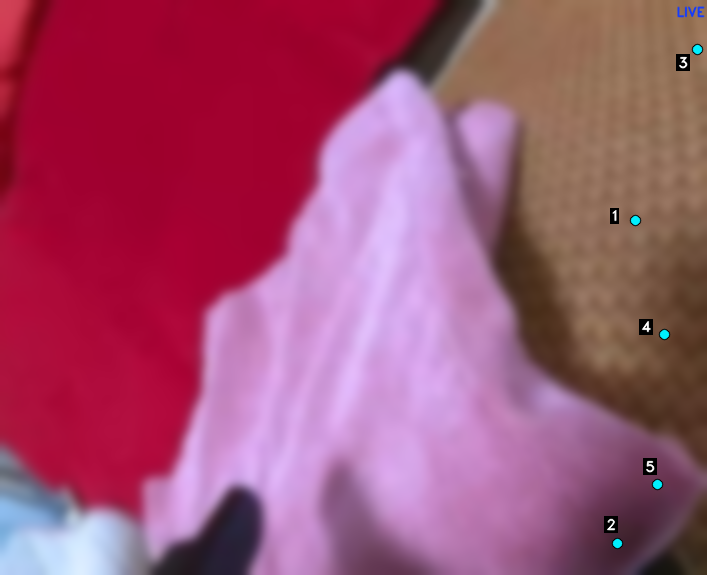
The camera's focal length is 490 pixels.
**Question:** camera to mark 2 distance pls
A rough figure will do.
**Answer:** about 7 cm

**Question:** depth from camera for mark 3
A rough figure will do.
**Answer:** about 14 cm

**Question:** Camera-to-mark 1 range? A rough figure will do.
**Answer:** about 14 cm

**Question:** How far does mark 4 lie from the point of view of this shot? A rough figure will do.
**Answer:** about 11 cm

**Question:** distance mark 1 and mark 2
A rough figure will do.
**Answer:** about 11 cm

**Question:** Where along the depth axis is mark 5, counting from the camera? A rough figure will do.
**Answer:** about 7 cm

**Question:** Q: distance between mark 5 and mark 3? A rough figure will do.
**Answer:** about 16 cm

